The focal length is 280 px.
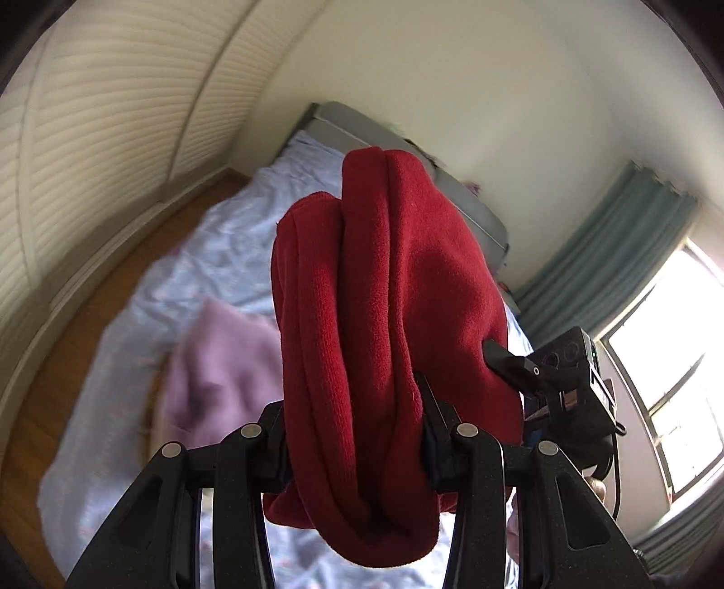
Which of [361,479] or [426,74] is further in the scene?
[426,74]

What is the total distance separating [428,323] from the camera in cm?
12.5

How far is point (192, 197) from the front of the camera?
149.0 cm

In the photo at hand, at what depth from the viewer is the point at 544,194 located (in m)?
2.004

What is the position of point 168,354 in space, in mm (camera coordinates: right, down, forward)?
(-291, 71, 350)

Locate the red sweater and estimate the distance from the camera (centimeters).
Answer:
(385,295), 9.3 centimeters

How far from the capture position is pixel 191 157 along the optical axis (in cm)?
117.9

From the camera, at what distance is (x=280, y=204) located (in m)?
0.847

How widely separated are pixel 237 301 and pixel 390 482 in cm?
49.3

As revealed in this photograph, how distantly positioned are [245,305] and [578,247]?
9.138ft

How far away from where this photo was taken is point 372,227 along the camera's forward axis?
98 mm

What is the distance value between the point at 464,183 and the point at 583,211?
1.454 m

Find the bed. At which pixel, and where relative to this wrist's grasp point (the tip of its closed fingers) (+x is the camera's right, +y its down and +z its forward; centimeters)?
(235, 218), offset (-32.7, -27.5, 53.8)

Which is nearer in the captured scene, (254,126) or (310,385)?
(310,385)

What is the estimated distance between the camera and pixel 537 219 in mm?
2162

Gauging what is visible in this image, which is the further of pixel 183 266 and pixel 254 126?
pixel 254 126

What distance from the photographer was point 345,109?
1.506 m

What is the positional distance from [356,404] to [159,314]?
0.446 m

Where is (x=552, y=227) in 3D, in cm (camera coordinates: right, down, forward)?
(195.0, -80.1, 220.3)
